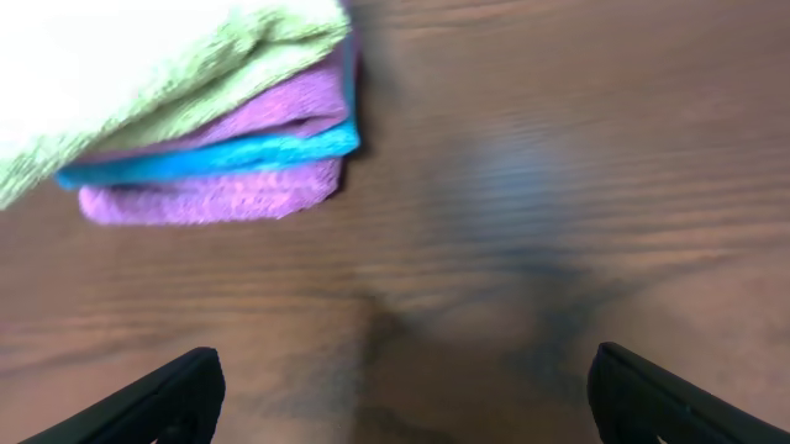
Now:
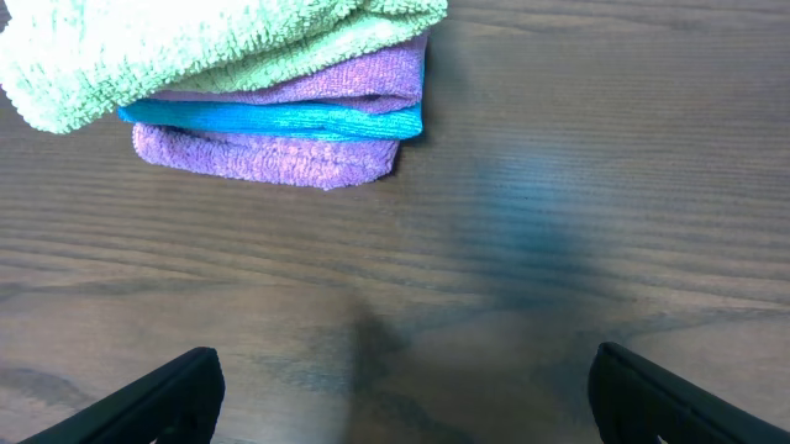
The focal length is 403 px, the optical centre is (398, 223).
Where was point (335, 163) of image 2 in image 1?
[282, 190]
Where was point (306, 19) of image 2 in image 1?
[209, 60]
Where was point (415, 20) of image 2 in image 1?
[318, 41]
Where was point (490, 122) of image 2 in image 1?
[429, 122]
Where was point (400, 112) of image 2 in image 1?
[332, 130]
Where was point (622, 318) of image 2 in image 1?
[582, 291]
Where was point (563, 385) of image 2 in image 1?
[534, 368]
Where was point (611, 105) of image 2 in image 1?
[543, 84]
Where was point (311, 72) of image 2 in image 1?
[230, 109]
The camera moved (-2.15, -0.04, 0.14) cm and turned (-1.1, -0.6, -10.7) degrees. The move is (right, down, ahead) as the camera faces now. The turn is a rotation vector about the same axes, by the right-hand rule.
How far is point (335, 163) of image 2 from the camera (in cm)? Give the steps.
In image 1: (282, 190)
Lens distortion: small
With the camera's turn undone = (282, 190) rotated by (1.1, 0.6, 10.7) degrees = (295, 162)
Parallax in x = 295 - 335 = -40 px
Pixels from centre = 295 - 398 = -103 px
Depth = (focal length × move right - pixels from centre × move ahead) / parallax = (403 × (-2.15) - (-103) × 0.14) / (-40) = (-866.45 - (-14.42)) / (-40) = -852.03 / (-40) = 21.3 cm
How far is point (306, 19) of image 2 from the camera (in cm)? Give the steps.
In image 1: (209, 60)
Lens distortion: small
With the camera's turn undone = (209, 60) rotated by (1.1, 0.6, 10.7) degrees = (247, 20)
Parallax in x = 247 - 306 = -59 px
Pixels from centre = 247 - 398 = -151 px
Depth = (focal length × move right - pixels from centre × move ahead) / parallax = (403 × (-2.15) - (-151) × 0.14) / (-59) = (-866.45 - (-21.14)) / (-59) = -845.31 / (-59) = 14.3 cm
